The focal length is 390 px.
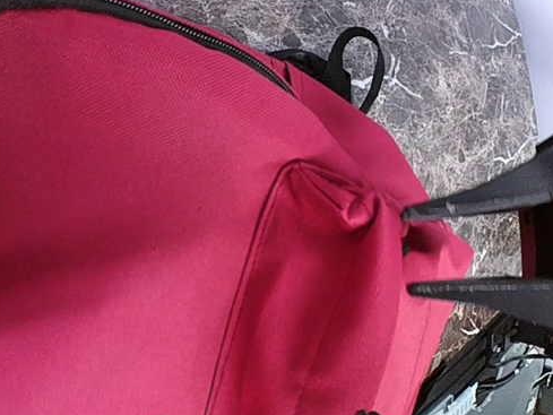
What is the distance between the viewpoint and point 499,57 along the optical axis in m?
0.47

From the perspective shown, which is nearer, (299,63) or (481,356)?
(299,63)

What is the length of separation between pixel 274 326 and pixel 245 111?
84 millimetres

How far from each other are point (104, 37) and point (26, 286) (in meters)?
0.09

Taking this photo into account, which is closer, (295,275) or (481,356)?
(295,275)

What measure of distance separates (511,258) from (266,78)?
52.0cm

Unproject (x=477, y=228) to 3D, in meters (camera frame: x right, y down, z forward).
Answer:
(0.249, 0.024, 0.435)

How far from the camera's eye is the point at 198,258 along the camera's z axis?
14.2 centimetres

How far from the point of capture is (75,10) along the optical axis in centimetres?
10.3

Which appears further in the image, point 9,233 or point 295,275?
point 295,275

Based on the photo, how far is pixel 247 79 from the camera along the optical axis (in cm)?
14.2

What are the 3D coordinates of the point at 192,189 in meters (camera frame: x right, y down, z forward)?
(-0.030, -0.007, 0.137)

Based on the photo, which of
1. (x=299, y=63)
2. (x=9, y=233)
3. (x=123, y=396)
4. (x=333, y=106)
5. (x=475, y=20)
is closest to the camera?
(x=9, y=233)

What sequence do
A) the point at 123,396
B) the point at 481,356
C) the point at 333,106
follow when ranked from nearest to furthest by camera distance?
the point at 123,396
the point at 333,106
the point at 481,356

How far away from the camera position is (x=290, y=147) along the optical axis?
15.6 centimetres

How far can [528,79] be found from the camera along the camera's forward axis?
53.6 cm

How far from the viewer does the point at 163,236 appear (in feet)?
0.44

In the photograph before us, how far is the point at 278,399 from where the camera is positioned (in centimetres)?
13.8

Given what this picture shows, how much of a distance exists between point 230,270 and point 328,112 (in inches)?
4.92

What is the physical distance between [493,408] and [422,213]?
0.59 m

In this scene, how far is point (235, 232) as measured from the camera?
0.15 metres

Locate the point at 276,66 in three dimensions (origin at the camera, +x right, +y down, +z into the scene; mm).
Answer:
(0, -79, 208)

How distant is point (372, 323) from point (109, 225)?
98mm
